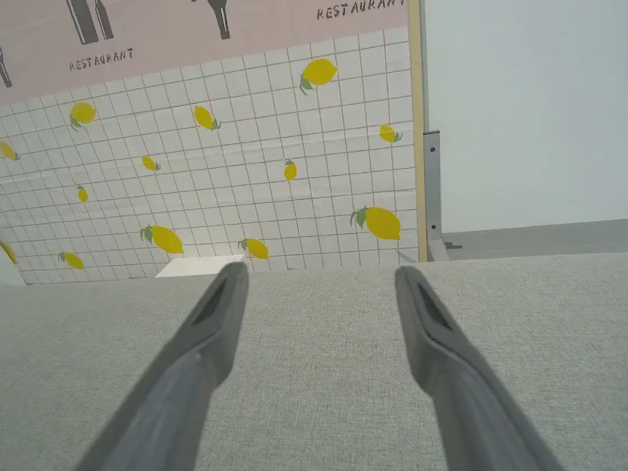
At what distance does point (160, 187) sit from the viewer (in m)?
0.997

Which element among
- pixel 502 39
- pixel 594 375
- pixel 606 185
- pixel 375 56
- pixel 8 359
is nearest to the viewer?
pixel 594 375

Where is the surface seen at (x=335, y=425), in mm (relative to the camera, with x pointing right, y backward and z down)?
(14, -241, 120)

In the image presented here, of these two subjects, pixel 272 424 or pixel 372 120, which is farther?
pixel 372 120

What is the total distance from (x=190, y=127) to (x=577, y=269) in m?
0.825

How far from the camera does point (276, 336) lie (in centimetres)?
33.3

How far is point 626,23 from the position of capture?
0.849 metres

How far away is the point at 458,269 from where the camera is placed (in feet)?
1.324

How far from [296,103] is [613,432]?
788 mm

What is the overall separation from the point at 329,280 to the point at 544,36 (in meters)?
0.866

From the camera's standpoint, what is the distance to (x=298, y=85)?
83.7 cm

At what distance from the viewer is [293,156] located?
0.904 metres

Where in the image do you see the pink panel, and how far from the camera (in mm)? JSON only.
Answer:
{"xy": [160, 33], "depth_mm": 832}

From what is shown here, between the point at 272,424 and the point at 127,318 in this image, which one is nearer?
the point at 272,424

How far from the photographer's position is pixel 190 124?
91.1cm

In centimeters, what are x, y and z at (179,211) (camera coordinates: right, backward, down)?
(-35.8, -101.9, -6.5)

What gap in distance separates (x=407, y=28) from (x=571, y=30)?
42.5cm

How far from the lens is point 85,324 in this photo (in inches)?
15.93
